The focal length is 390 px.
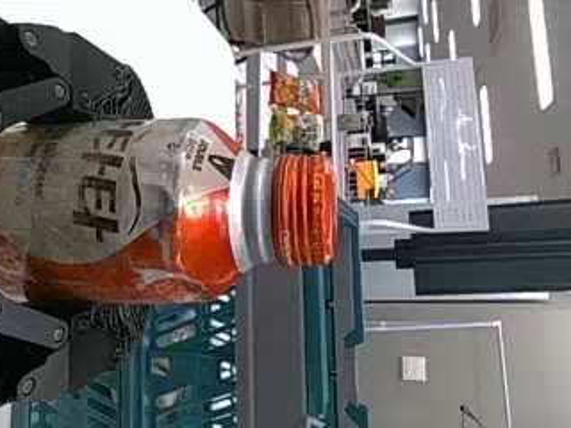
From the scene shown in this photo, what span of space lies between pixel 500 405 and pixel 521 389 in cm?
13.6

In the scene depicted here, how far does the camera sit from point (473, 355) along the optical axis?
200.2cm

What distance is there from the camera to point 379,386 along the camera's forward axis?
2.129m

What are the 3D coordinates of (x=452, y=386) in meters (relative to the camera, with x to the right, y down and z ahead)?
(0.885, 0.915, 2.019)

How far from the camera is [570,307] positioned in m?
1.915

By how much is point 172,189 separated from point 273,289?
0.152m

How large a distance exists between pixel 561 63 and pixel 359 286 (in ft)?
14.058

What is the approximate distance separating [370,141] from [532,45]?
13.801 ft

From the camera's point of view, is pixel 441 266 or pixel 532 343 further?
pixel 532 343

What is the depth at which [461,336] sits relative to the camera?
79.94 inches

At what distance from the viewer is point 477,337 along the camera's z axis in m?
2.006

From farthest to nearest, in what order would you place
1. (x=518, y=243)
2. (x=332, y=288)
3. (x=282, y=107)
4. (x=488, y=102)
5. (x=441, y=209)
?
(x=488, y=102) > (x=282, y=107) > (x=441, y=209) > (x=518, y=243) > (x=332, y=288)

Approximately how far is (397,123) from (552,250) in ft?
23.451

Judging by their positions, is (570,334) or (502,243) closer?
(502,243)

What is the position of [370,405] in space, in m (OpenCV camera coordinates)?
(0.472, 1.069, 2.134)

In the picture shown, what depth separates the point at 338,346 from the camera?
521mm

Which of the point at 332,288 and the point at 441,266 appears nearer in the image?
the point at 332,288

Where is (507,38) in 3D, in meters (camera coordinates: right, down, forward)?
(2.900, -2.297, 4.923)

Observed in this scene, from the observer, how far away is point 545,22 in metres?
3.880

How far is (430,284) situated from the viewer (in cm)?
149.6

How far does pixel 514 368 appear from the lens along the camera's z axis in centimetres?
194.8

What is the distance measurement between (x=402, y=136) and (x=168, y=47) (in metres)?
7.891

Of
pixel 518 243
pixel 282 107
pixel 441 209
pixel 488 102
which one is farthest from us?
pixel 488 102
